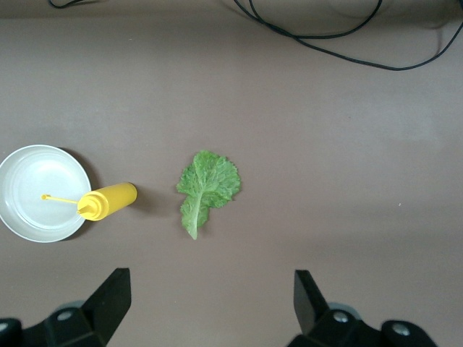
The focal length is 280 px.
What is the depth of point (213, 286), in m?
0.59
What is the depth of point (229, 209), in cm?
58.0
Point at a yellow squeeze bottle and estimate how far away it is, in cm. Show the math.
Pixel: (97, 204)
Edges: (101, 189), (113, 213)
Apparent size = sqrt((113 - 101)^2 + (213 - 189)^2) = 27 px
Physical size ≈ 4.5 cm
Distance from the camera = focal length * physical size / apparent size = 280 * 4.5 / 27 = 46.7 cm
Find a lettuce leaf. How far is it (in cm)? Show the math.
Pixel: (210, 182)
Edges: (181, 213), (228, 160)
Apparent size = sqrt((228 - 181)^2 + (213 - 160)^2) = 71 px
Physical size ≈ 14.1 cm
Distance from the camera = focal length * physical size / apparent size = 280 * 14.1 / 71 = 55.6 cm
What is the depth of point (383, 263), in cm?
58.3
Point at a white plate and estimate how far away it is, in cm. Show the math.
Pixel: (36, 170)
Edges: (45, 145), (45, 241)
Apparent size = 241 - 145 = 96 px
Physical size ≈ 19.6 cm
Distance from the camera = focal length * physical size / apparent size = 280 * 19.6 / 96 = 57.2 cm
